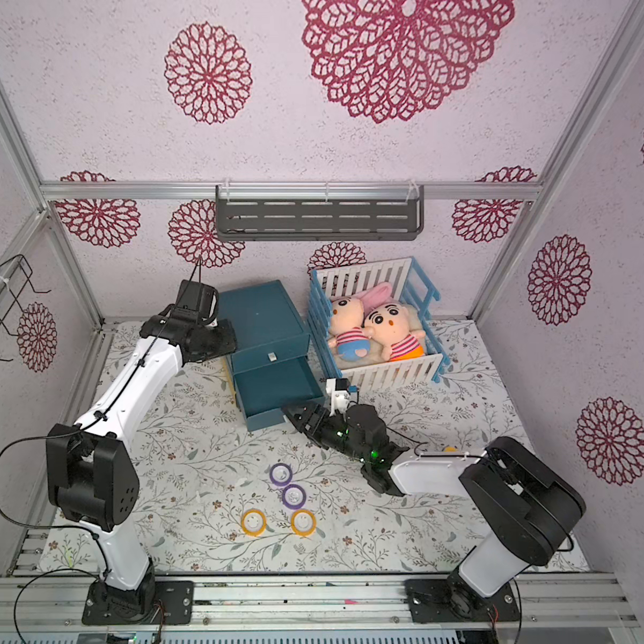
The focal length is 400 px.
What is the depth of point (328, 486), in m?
0.907
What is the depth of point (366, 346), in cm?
104.1
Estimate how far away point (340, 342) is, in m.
1.051
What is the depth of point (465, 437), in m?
0.984
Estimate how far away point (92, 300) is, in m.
1.209
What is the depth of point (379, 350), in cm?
106.7
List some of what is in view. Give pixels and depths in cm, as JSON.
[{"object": "plush doll blue striped shirt", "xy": [354, 345], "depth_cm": 103.8}, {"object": "aluminium base rail", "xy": [356, 601], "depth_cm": 76.8}, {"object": "plush doll orange striped shirt", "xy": [389, 324], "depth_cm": 102.0}]
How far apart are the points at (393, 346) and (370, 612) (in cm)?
59.6
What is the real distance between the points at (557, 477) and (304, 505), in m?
0.507
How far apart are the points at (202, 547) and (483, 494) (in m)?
0.567
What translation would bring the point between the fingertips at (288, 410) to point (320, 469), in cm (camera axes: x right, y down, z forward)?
7.8, 14.3, 5.4
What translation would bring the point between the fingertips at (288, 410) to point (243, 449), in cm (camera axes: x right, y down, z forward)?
-10.3, 10.7, 8.9
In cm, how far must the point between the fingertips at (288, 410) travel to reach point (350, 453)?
17.5
